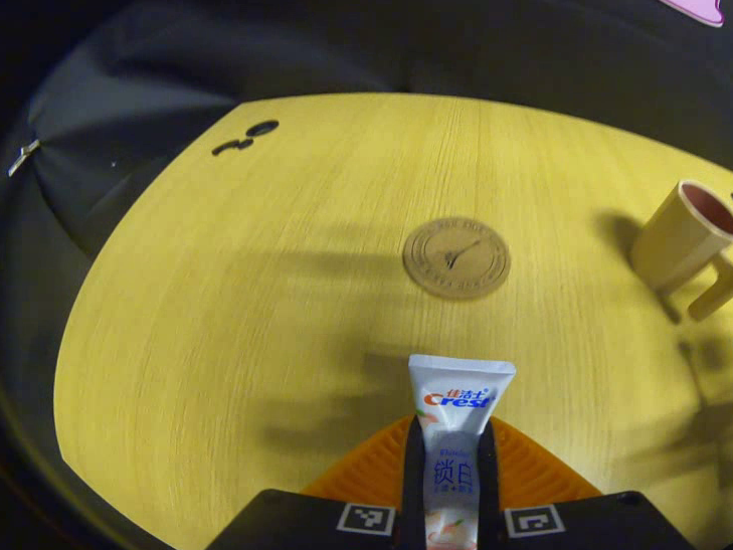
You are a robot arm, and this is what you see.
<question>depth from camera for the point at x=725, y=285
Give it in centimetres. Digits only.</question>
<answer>12.3</answer>
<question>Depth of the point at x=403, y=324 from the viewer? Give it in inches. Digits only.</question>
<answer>8.6</answer>
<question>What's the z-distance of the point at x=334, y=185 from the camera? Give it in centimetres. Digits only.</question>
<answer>31.6</answer>
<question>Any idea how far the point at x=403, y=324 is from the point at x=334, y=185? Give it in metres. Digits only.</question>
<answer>0.181</answer>
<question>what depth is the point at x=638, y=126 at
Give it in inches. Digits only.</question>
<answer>13.5</answer>
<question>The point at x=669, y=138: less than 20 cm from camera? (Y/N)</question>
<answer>N</answer>
